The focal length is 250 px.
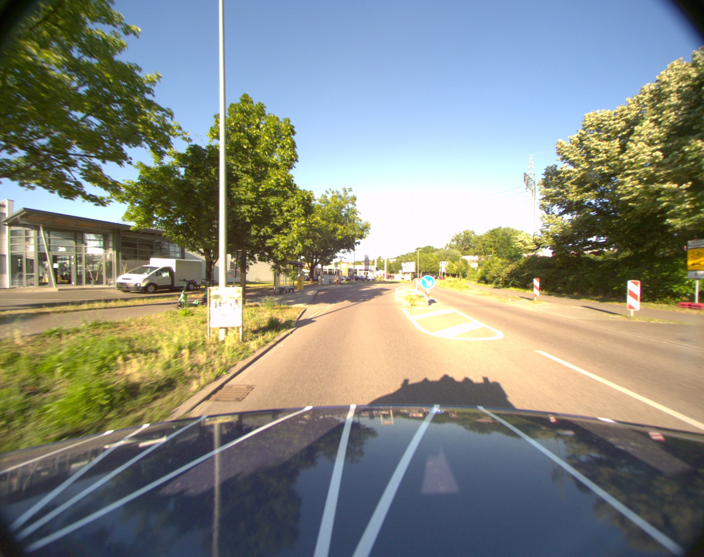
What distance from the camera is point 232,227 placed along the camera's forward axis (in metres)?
8.63

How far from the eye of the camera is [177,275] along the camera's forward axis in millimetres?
18281

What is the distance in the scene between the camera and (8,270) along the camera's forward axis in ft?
55.9

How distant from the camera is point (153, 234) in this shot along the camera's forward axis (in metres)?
20.4

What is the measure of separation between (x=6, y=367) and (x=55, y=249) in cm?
2091

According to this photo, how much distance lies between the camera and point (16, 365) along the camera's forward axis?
402 cm

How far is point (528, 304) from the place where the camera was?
13331 millimetres

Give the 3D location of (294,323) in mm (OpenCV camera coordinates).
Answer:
(-2043, 1442, 8536)

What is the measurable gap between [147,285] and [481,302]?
830 inches

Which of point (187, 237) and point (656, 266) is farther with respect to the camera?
point (187, 237)

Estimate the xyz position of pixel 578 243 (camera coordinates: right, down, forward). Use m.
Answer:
(15.39, -2.61, 16.87)

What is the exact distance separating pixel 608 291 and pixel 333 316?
1708 cm

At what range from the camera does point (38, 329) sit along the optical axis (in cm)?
637

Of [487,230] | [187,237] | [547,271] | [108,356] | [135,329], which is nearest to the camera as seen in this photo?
[108,356]

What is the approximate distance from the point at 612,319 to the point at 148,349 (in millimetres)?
13851

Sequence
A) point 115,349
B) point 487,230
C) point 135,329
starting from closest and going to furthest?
point 115,349 < point 135,329 < point 487,230

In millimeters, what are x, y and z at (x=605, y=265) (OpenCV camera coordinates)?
(16324, -1041, 16037)

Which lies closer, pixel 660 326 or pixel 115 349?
pixel 115 349

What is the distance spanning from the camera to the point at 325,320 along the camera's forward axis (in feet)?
31.2

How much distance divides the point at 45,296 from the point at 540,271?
3370 cm

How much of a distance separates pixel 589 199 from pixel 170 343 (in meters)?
21.5

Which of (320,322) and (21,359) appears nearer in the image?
(21,359)

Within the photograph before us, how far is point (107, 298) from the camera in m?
13.9
